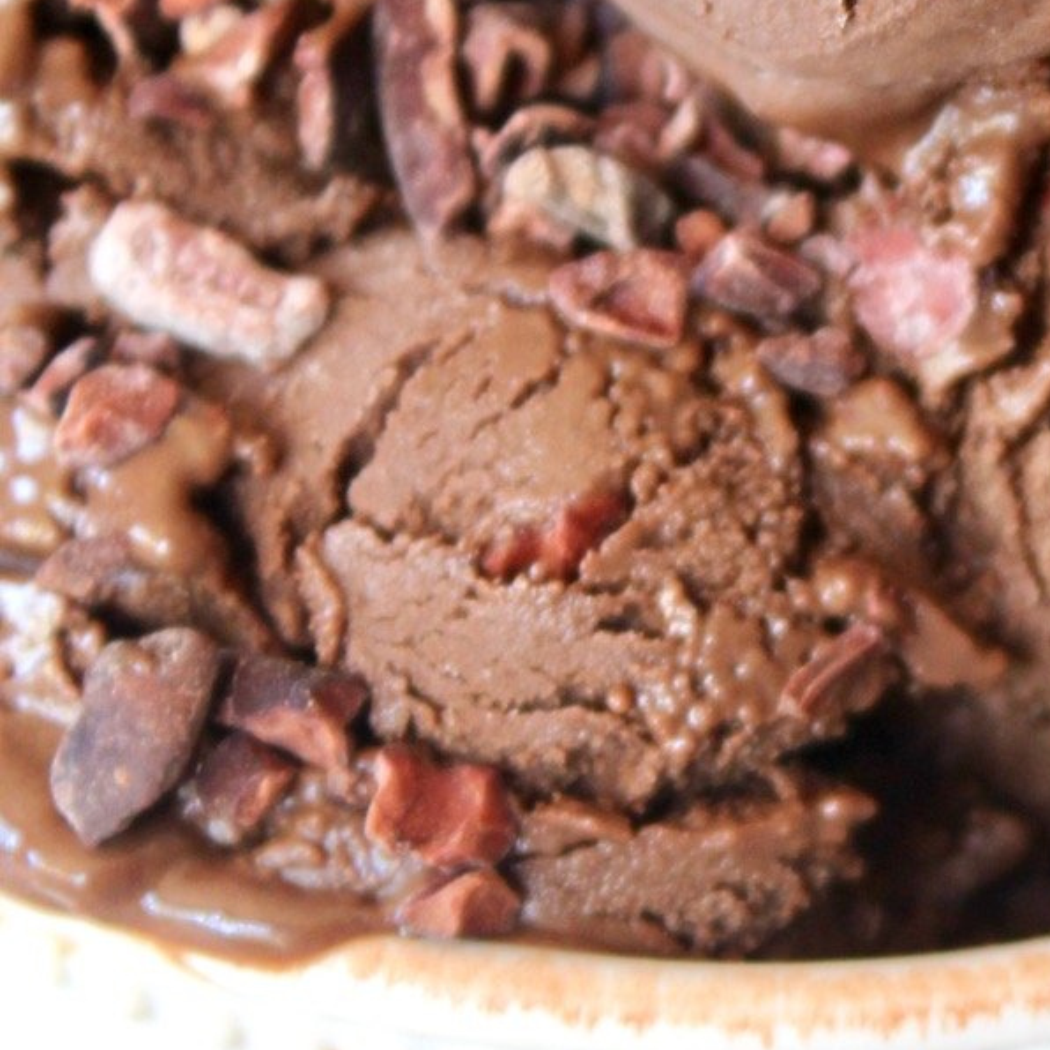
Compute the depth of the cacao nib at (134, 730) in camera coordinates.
25.1 cm
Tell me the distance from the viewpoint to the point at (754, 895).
25.6 cm
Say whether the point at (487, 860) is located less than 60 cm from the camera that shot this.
Yes
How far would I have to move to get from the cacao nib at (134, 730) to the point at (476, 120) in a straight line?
3.4 cm
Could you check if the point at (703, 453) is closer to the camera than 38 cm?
Yes
